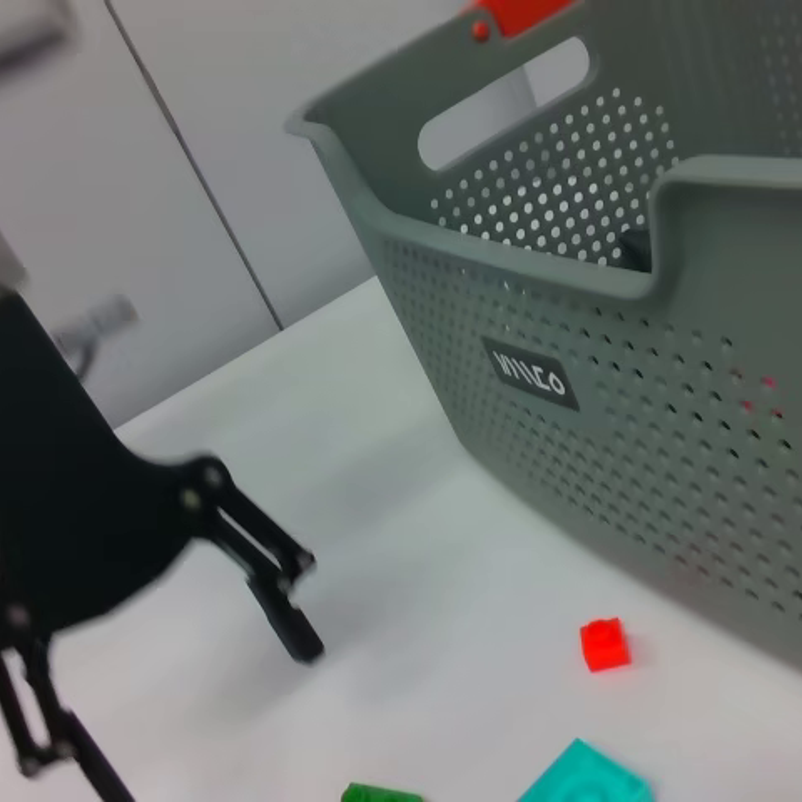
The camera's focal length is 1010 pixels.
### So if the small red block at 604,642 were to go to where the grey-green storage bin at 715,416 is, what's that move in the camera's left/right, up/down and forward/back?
0.5 inches right, 3.3 inches up, 3.7 inches back

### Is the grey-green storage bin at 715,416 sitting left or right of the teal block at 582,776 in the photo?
right

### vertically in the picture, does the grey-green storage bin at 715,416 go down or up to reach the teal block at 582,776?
down

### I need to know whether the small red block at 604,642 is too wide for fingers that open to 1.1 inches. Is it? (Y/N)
N

